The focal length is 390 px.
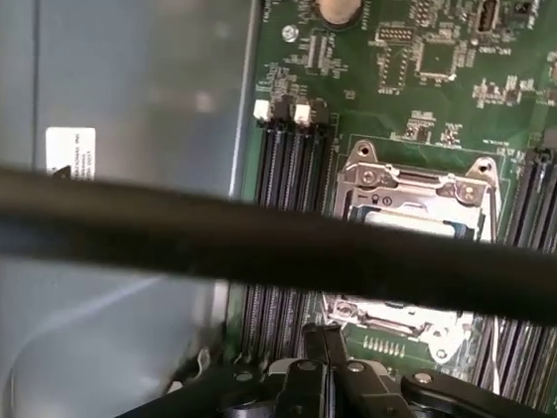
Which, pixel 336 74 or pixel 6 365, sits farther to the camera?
pixel 336 74

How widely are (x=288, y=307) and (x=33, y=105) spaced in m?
0.16

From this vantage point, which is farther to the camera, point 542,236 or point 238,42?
point 238,42

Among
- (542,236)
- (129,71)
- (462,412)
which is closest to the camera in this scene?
(462,412)

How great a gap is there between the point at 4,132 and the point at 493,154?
0.18 meters

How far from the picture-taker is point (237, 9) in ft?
0.60

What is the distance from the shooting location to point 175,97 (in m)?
0.15

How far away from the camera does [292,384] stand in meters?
0.10

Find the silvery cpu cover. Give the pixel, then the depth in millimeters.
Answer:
[416,188], 181 millimeters

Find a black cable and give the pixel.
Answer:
(273, 239)

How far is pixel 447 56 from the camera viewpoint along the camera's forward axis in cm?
17.6

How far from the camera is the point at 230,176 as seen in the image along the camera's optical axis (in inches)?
8.15

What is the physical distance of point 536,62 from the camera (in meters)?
0.17

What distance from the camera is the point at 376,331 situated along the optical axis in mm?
200

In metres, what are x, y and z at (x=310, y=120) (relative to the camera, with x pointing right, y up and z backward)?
(0.015, 0.042, -0.186)

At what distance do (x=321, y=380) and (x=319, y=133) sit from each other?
11.7 cm

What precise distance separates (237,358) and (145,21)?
177 mm

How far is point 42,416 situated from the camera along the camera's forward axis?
12.1 centimetres

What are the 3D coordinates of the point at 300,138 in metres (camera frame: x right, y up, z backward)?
(0.011, 0.035, -0.198)
